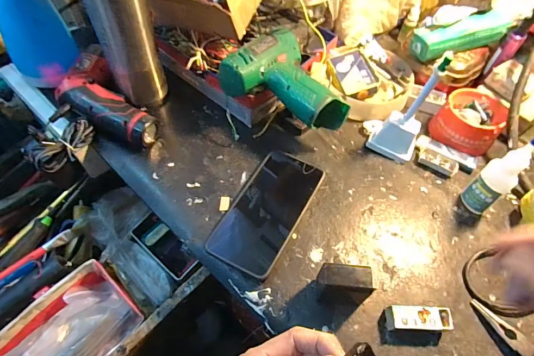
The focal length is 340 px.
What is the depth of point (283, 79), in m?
0.40
